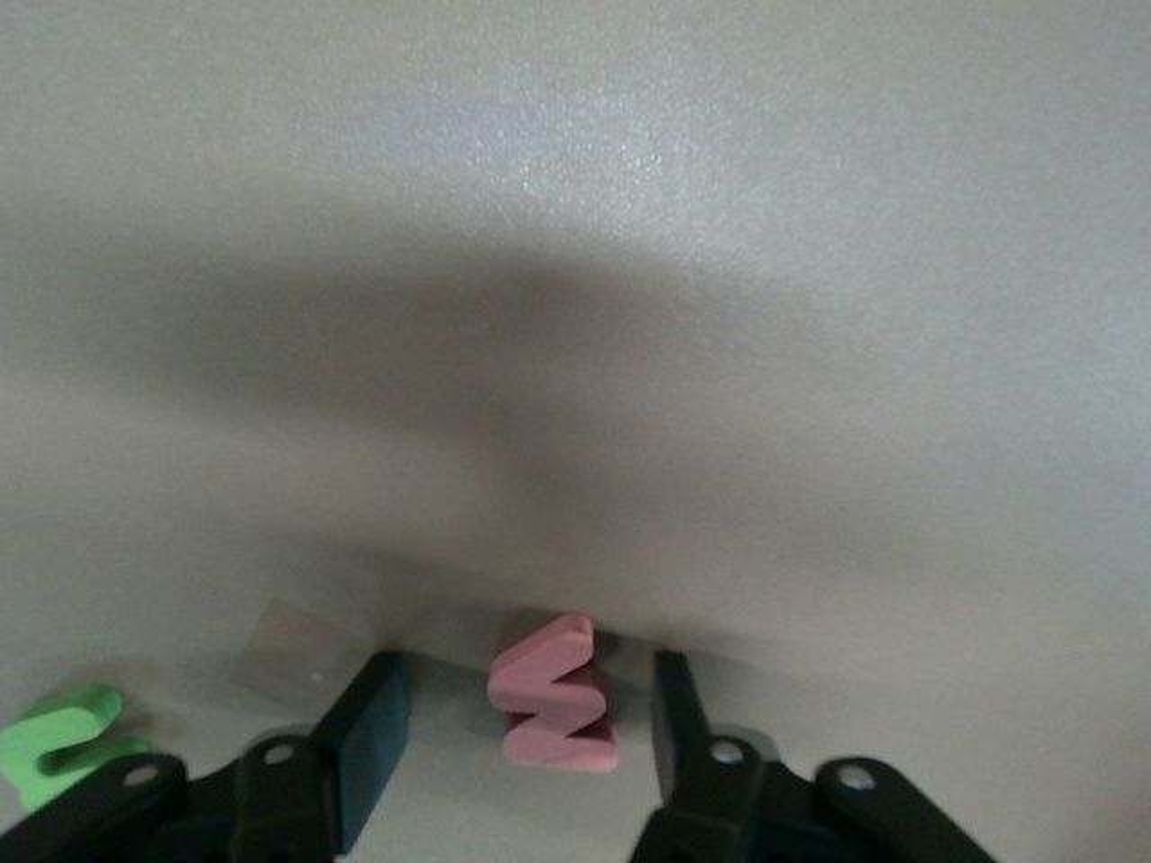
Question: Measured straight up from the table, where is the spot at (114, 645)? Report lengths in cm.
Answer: approximately 0.0 cm

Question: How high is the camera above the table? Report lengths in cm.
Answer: approximately 13.8 cm

